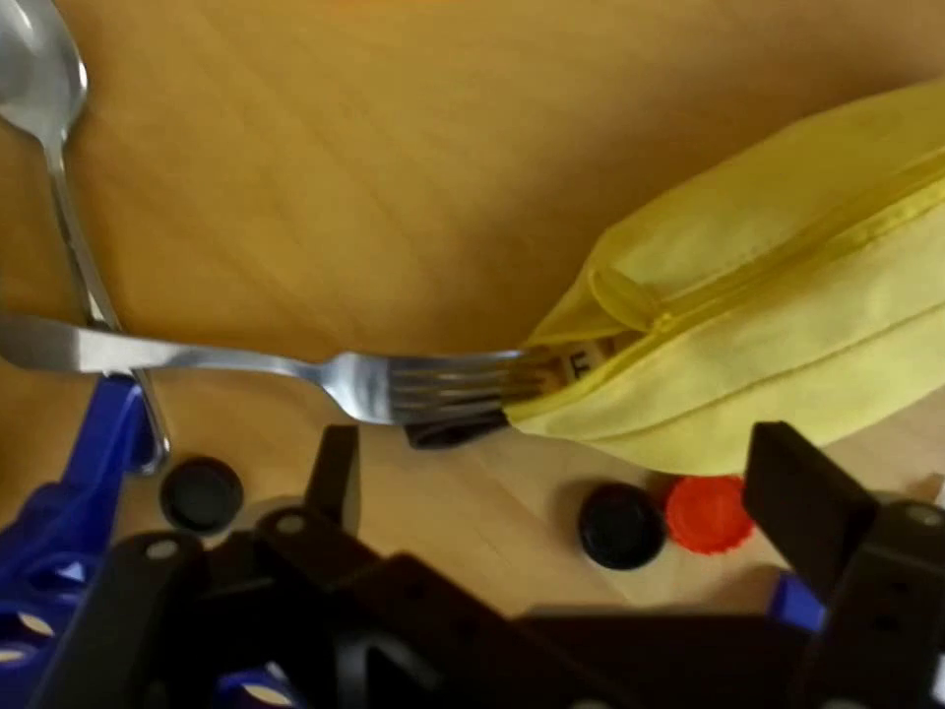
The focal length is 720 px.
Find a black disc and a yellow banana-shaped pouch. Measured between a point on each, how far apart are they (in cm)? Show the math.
Black disc: at (620, 527), depth: about 26.1 cm
Yellow banana-shaped pouch: at (772, 295), depth: about 20.8 cm
Gap in the image plane: about 8.4 cm
Depth gap = 26.1 - 20.8 = 5.3 cm
Distance = sqrt(gap in the image plane^2 + depth gap^2) = sqrt(8.4^2 + 5.3^2) = 9.9 cm
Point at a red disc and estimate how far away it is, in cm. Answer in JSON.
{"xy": [708, 513], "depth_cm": 25.6}
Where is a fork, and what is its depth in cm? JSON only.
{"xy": [368, 386], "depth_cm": 25.4}
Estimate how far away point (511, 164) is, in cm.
25.4
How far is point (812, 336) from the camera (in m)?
0.207
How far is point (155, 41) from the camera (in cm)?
26.5
